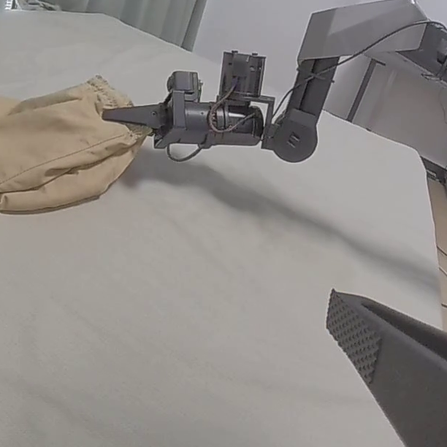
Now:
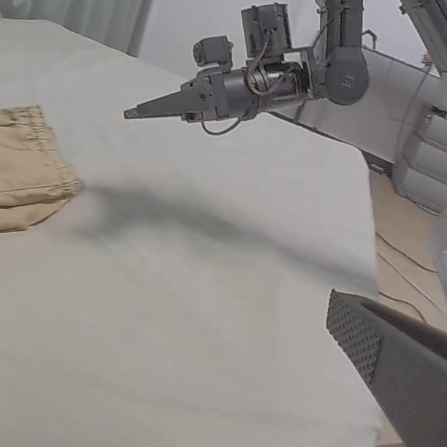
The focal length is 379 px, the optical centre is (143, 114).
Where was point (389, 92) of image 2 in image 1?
[442, 95]
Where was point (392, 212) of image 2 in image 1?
[445, 218]
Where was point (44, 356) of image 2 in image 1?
[132, 330]
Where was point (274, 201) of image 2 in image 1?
[339, 195]
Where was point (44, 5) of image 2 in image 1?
out of view
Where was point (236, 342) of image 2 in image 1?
[311, 325]
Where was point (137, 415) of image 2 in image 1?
[223, 390]
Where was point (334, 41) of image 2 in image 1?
moved
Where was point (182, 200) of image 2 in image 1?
[251, 189]
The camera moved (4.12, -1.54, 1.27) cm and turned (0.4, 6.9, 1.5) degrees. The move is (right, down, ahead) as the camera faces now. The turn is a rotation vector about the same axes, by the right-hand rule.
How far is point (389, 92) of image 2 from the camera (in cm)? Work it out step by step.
Same point in image 1: (442, 95)
Lens distortion: too large to triangulate
Depth by eye: about 239.2 cm
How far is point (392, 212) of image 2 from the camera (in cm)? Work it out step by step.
Same point in image 1: (445, 218)
Lens distortion: too large to triangulate
Depth by eye: about 185.1 cm
